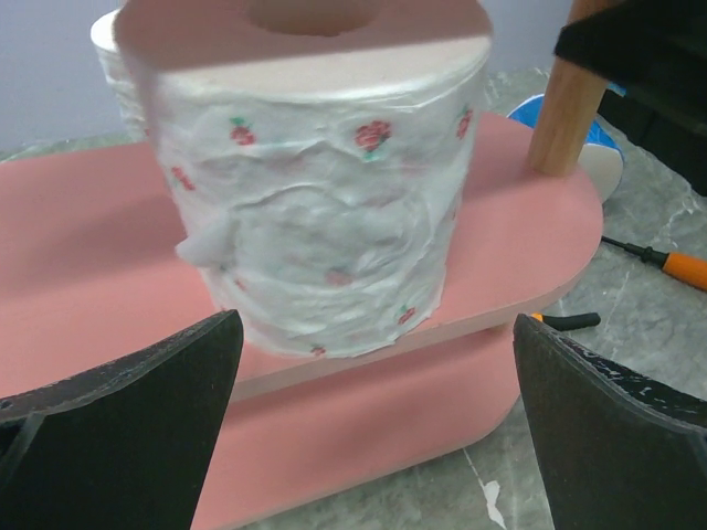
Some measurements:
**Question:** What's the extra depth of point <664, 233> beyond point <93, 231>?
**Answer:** ~275 mm

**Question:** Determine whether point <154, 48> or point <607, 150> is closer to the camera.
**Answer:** point <154, 48>

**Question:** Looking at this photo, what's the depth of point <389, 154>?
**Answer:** ~132 mm

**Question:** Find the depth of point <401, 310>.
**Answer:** ~186 mm

